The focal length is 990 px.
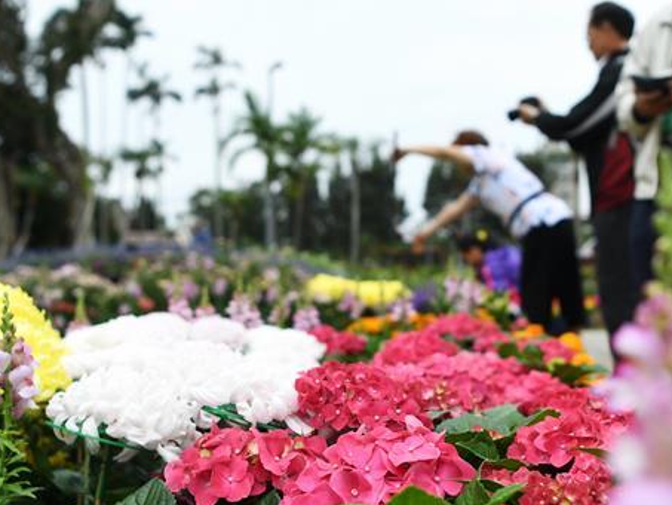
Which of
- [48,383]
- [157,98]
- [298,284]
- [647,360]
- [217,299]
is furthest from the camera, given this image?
[157,98]

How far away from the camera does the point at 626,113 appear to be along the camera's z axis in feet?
12.8

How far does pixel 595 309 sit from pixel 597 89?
11229 millimetres

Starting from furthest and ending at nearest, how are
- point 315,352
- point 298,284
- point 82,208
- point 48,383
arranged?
point 82,208 → point 298,284 → point 315,352 → point 48,383

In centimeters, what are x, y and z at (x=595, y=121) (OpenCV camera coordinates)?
(129, -66, 487)

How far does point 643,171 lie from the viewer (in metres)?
3.91

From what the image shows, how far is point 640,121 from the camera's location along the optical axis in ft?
12.5

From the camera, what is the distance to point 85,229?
41.4 m

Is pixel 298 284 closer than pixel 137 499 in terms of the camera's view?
No

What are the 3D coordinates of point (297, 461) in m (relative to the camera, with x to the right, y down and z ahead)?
(-0.06, 0.33, 1.58)

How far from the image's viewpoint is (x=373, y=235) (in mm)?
45669

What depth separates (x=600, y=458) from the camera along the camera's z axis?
1459 mm

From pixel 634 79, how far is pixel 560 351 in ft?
3.39

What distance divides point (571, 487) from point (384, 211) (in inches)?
1742

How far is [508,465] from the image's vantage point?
5.25ft

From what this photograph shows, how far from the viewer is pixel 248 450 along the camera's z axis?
1608mm

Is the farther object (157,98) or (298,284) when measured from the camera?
(157,98)

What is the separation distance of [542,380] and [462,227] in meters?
9.17

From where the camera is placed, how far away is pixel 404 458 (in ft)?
4.57

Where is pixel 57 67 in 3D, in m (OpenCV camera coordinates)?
(-10.17, -6.78, 38.63)

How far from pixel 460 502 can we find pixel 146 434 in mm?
665

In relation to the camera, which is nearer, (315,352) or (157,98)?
(315,352)

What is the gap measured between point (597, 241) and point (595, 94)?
2.42 ft
